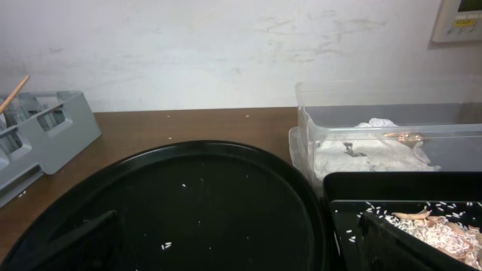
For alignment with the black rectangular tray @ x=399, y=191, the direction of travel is right.
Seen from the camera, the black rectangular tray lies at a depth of 0.31 m.
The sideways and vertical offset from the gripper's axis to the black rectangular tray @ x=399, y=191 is 0.21 m right and 0.13 m down.
